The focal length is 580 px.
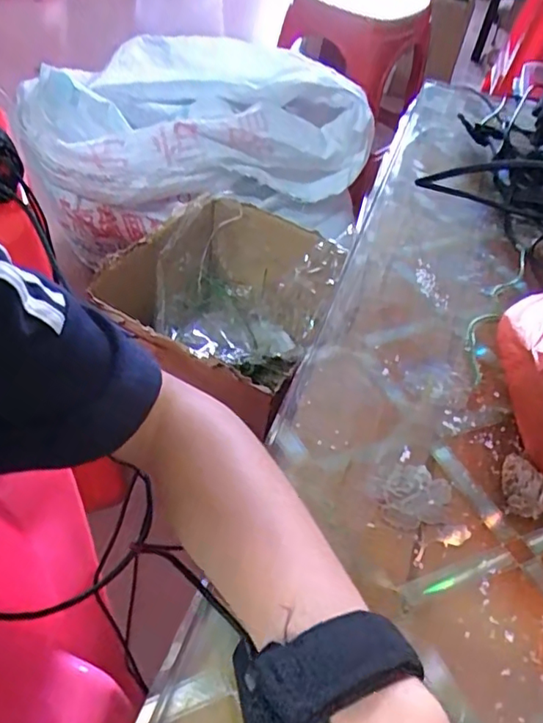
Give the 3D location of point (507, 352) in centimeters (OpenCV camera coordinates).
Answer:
(15.0, -0.6, 37.0)

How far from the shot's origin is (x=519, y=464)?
0.330 metres

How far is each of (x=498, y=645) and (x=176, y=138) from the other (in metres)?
0.906

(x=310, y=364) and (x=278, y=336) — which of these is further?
(x=278, y=336)

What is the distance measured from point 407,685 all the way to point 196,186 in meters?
0.957

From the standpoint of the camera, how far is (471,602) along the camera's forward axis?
292 mm

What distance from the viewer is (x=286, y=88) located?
1.114m

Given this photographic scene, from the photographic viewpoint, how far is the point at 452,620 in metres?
0.285

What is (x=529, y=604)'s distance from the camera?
0.296 meters

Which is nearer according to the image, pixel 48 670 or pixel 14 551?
pixel 14 551

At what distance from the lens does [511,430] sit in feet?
1.200

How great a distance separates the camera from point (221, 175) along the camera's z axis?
3.339 ft

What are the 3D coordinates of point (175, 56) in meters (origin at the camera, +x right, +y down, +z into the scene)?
(-0.185, -0.590, 1.120)

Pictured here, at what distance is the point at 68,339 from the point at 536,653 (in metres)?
0.267

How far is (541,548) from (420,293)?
0.206 m

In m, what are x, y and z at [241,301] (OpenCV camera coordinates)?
(-0.049, -0.100, 0.963)

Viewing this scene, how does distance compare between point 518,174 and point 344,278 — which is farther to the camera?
point 518,174

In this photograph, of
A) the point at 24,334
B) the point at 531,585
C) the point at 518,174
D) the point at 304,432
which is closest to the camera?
the point at 24,334

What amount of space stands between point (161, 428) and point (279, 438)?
0.086 metres

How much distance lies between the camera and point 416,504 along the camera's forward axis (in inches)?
12.92

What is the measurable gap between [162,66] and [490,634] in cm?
113.4

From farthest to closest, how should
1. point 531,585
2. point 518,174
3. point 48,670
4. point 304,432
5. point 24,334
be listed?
point 518,174 > point 48,670 > point 304,432 > point 531,585 > point 24,334

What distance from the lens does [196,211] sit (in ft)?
2.859
